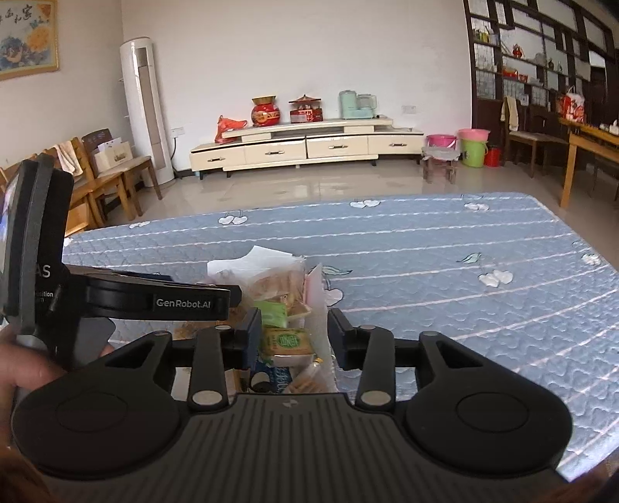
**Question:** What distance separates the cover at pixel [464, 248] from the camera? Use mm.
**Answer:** The cover at pixel [464, 248] sits about 496 millimeters away.

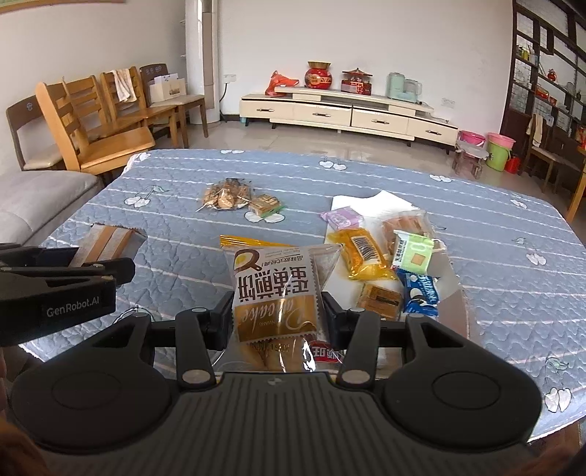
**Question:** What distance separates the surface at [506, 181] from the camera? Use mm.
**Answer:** The surface at [506, 181] sits about 1993 millimeters away.

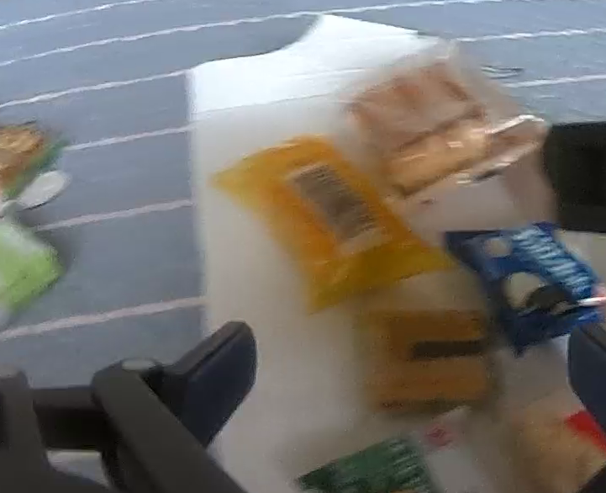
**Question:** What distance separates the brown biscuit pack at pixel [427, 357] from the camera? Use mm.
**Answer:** The brown biscuit pack at pixel [427, 357] sits about 237 millimeters away.

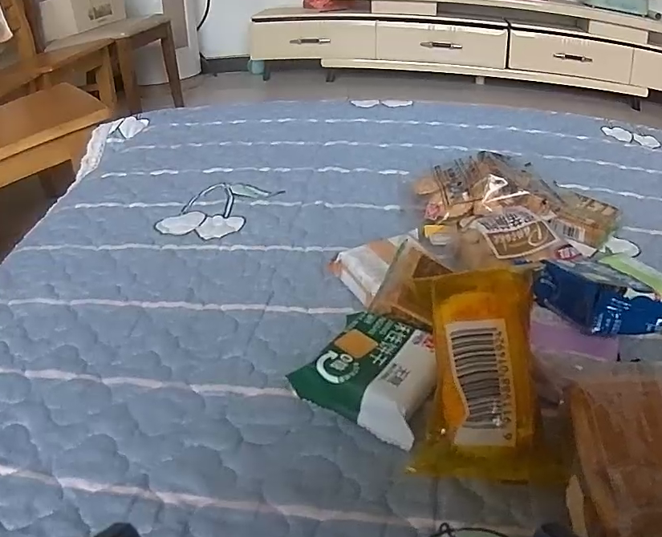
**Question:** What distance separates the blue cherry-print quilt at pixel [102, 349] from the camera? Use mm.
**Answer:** The blue cherry-print quilt at pixel [102, 349] sits about 317 millimeters away.

